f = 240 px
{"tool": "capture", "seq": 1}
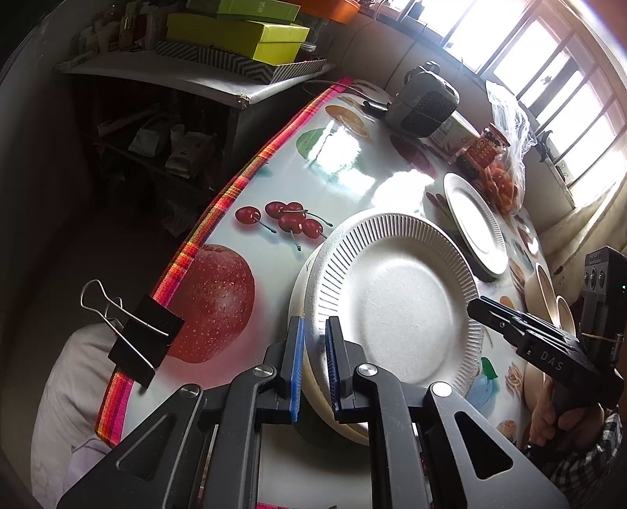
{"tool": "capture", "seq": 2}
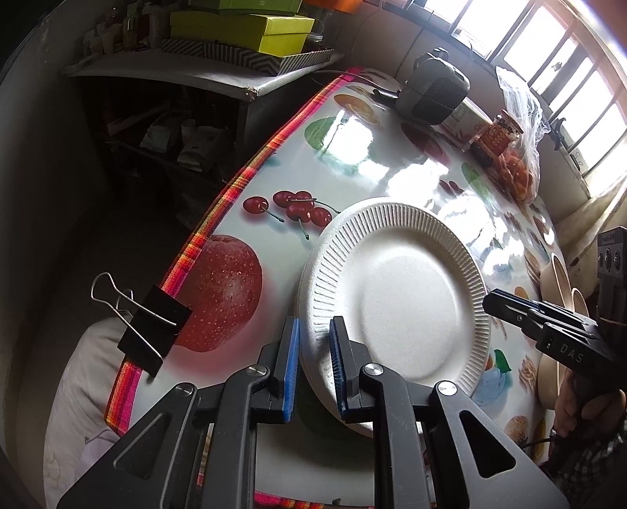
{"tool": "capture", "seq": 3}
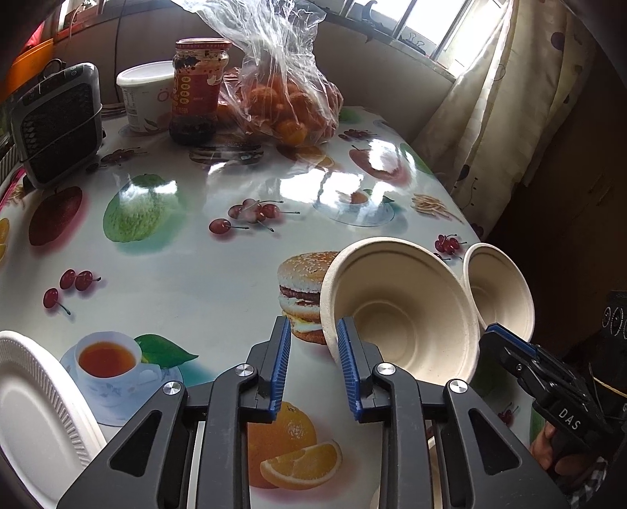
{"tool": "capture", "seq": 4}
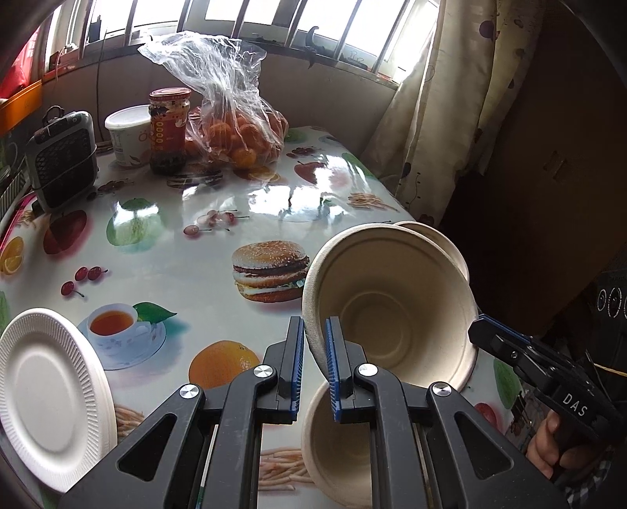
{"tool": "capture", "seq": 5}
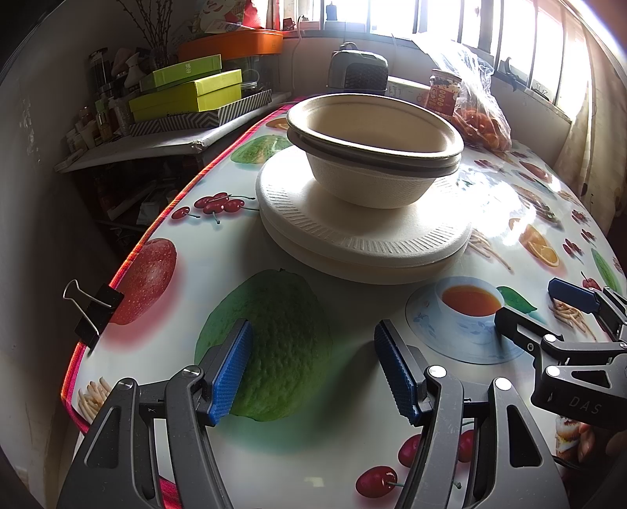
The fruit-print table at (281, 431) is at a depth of 0.091 metres.
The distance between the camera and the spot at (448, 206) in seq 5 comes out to 0.169 metres.
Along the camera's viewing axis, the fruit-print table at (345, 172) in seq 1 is 0.245 metres out.
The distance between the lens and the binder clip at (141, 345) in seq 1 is 0.110 metres.
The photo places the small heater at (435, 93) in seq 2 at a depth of 0.279 metres.
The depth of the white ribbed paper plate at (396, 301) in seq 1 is 0.162 metres.
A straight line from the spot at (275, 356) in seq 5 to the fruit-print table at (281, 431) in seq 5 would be 0.040 metres long.
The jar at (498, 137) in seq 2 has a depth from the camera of 0.324 metres.
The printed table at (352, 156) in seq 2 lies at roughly 0.238 metres from the camera.
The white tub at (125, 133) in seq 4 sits 0.251 metres from the camera.
